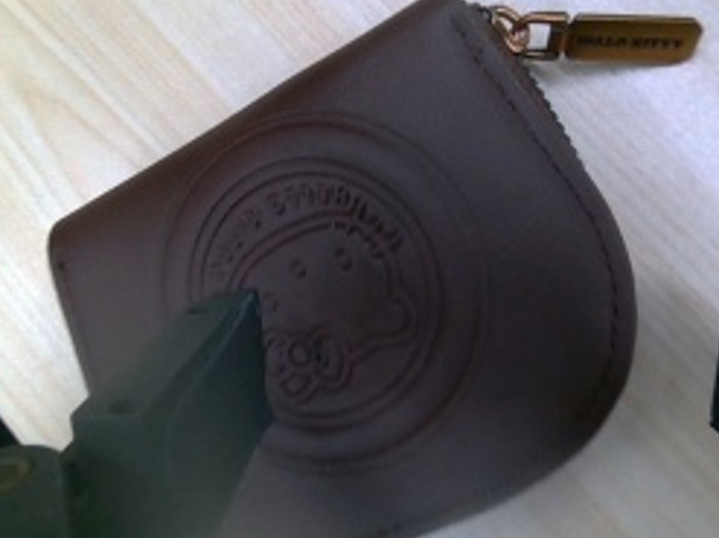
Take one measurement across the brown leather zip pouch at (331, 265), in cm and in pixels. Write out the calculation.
Real size ≈ 8.4 cm
Endpoints: (238, 115), (482, 508)
Apparent size = √((482 − 238)² + (508 − 115)²) = 463 px
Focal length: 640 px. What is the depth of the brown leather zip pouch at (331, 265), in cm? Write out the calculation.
Distance from the camera = focal length × real size / apparent size = 640 × 8.4 / 463 = 11.6 cm
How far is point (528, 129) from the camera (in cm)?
10.4
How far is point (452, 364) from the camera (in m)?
0.109
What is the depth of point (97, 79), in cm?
15.4
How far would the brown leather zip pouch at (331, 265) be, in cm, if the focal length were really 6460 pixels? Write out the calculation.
Distance from the camera = focal length × real size / apparent size = 6460 × 8.4 / 463 = 117.2 cm
